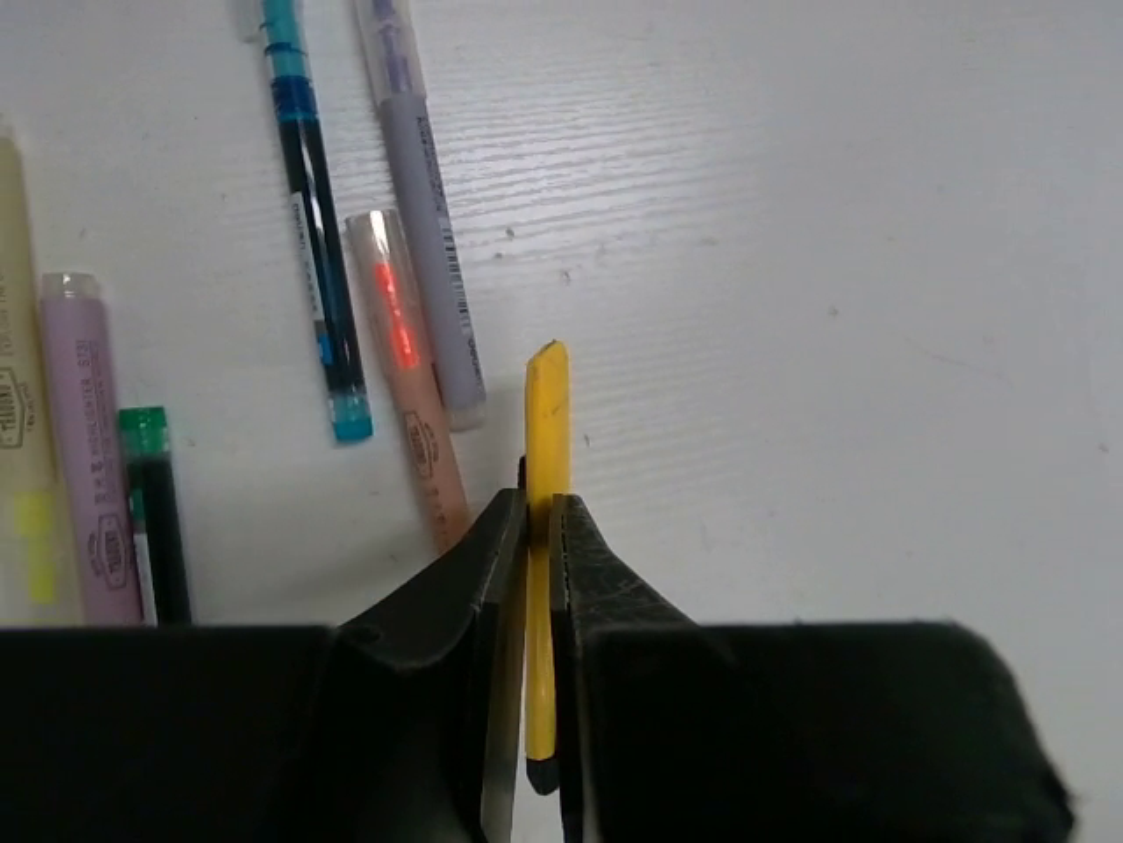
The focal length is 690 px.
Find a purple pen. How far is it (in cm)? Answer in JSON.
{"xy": [72, 311], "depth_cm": 15.2}
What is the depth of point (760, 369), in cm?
20.3
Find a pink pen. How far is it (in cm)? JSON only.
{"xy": [376, 232], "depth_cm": 16.8}
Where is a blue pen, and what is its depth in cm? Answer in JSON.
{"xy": [329, 290], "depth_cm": 16.4}
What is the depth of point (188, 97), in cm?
15.8
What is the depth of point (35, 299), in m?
0.152
